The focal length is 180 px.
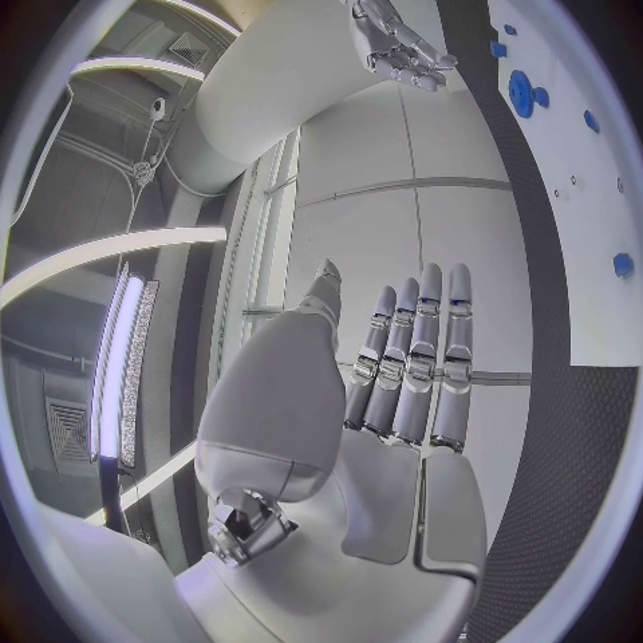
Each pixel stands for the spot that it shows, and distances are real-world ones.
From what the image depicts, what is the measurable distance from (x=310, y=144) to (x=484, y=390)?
6.134 ft

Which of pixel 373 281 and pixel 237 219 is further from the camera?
pixel 237 219

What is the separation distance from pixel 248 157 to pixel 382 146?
1208 millimetres

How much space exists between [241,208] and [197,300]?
0.90m

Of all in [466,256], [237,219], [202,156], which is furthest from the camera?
[237,219]

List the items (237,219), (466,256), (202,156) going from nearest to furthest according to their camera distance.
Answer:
(466,256), (202,156), (237,219)

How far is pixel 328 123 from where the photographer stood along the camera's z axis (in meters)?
1.20

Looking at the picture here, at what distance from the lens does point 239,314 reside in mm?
1790

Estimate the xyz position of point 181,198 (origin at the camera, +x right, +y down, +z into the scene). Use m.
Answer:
(-1.507, -1.061, 1.391)

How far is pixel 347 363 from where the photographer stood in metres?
0.99

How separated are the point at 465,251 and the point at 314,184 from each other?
1.09 metres

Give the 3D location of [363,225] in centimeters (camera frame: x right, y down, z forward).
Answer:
(23.8, -48.2, 103.1)

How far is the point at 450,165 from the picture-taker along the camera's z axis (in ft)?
2.56

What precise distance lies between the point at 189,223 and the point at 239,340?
1194 mm

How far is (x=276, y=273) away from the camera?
5.452 ft

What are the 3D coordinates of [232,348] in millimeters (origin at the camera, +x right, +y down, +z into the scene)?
(-943, 200, 1717)

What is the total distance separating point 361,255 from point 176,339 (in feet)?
5.98

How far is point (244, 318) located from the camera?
187.1 centimetres

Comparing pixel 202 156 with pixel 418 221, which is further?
pixel 202 156

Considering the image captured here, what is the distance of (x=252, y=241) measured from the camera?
185.4 centimetres

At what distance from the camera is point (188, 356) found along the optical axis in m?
1.54

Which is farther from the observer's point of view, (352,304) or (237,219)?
(237,219)

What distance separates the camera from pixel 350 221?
42.36 inches
